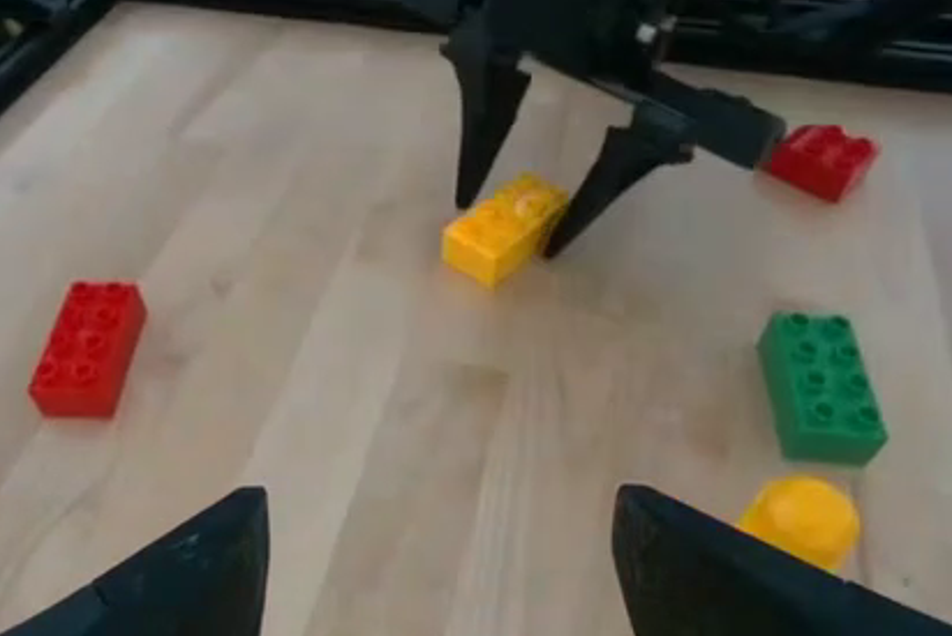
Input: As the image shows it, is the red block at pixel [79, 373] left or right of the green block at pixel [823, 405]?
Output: Left
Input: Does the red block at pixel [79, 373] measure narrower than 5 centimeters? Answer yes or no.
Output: Yes
